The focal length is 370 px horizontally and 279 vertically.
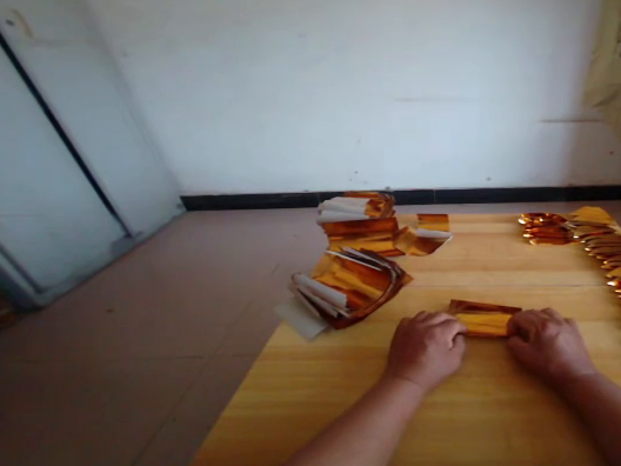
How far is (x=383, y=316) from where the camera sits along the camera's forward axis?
1.861ft

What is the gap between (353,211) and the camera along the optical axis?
729 millimetres

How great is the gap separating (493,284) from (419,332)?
8.16 inches

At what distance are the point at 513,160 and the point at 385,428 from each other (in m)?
1.617

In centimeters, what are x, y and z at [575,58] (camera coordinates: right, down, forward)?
(102.6, -94.2, 115.5)

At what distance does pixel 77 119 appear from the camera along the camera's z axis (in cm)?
169.6

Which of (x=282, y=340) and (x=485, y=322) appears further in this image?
(x=282, y=340)

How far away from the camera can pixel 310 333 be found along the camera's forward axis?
1.859 ft

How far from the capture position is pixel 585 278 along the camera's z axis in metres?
0.518

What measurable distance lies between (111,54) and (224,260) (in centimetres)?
121.5

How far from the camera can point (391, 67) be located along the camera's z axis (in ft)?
4.919

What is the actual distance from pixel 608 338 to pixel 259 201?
1.948 m

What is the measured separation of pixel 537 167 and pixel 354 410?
1.659 metres

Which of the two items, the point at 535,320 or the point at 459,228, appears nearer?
the point at 535,320

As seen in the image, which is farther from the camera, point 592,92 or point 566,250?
point 592,92

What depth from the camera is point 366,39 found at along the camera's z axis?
1.473 metres

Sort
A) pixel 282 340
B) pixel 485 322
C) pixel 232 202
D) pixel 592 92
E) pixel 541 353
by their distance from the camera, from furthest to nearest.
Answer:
pixel 232 202
pixel 592 92
pixel 282 340
pixel 485 322
pixel 541 353

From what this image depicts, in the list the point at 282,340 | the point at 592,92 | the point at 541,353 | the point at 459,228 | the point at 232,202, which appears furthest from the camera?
the point at 232,202

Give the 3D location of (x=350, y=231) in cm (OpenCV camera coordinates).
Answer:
(7.8, -0.4, 78.1)

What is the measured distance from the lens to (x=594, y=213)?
2.190 feet

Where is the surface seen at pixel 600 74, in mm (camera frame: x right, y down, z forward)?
(1147, -869, 1152)

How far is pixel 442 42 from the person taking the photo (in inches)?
53.62

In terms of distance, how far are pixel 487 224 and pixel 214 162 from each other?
5.438 ft
